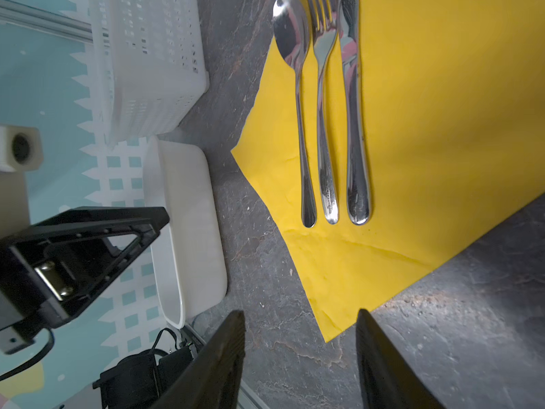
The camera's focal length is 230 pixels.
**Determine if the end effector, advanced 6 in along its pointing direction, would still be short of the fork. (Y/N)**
N

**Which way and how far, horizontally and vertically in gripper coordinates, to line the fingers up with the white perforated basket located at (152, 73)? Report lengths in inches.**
6.2 in to the left / 3.4 in up

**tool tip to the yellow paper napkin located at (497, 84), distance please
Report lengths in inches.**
5.0 in

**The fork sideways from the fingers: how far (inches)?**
0.8 in to the right

